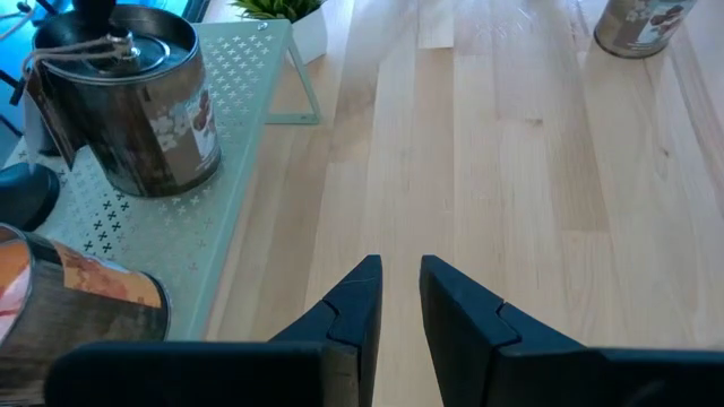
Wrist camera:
Q1. Compute the displacement from the fingertips to the orange label at column 94, row 276 in the end-effector frame. Measure in inches. No need to be exact. Return JSON. Count right and up and forward as positive.
A1. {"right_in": -6, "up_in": -1, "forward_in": 2}

